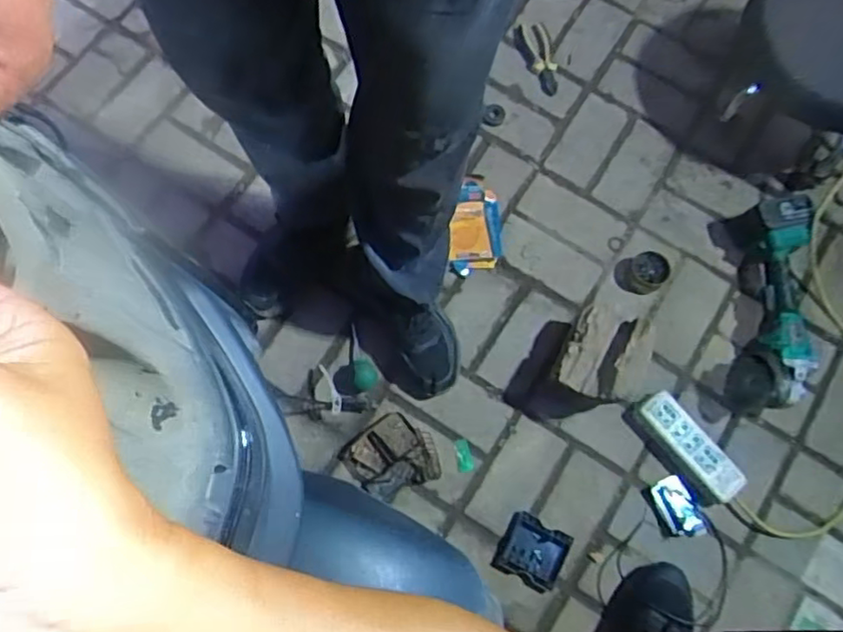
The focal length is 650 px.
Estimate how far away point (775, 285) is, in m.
1.022
